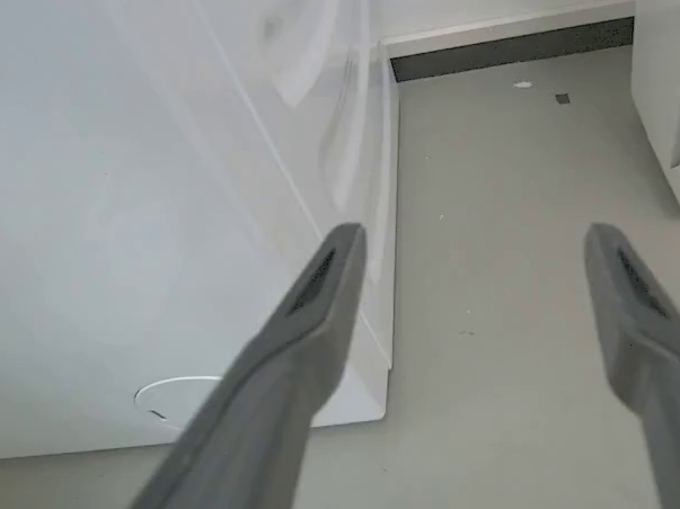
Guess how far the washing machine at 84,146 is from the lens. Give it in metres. 0.248 m
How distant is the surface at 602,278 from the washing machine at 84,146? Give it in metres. 0.221 m
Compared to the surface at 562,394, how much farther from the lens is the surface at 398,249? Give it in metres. 0.161 m
